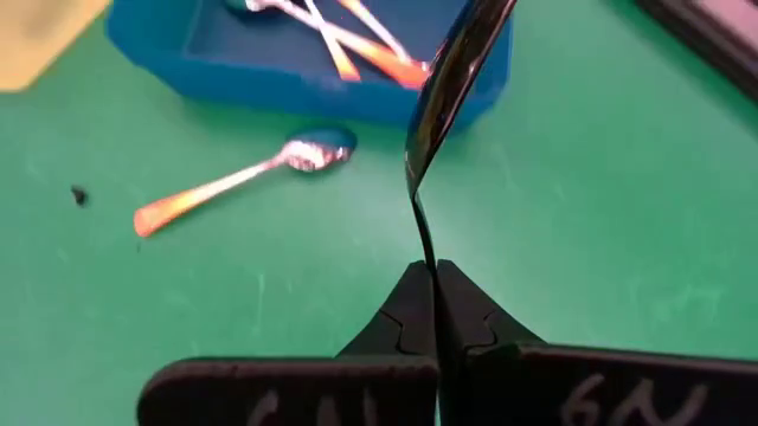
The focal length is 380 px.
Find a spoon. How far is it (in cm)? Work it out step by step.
Pixel: (322, 147)
Edges: (134, 218), (354, 135)
Apparent size = sqrt((354 - 134)^2 + (218 - 135)^2) = 235 px
Physical size ≈ 17.2 cm
Depth = focal length * physical size / apparent size = 380 * 17.2 / 235 = 27.8 cm
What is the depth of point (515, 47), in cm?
32.2
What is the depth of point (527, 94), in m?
0.311
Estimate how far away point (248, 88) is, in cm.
27.8
